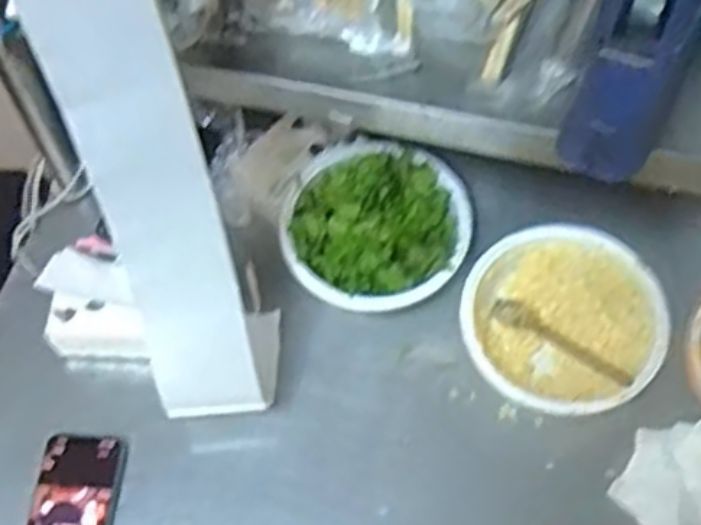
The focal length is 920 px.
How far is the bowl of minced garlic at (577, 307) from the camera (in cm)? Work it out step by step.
Endpoints: (458, 321), (670, 321)
Physical span ≈ 18.6 cm
Span in pixels = 670 - 458 = 212 px
Depth = focal length * physical span / span in pixels = 920 * 18.6 / 212 = 80.7 cm
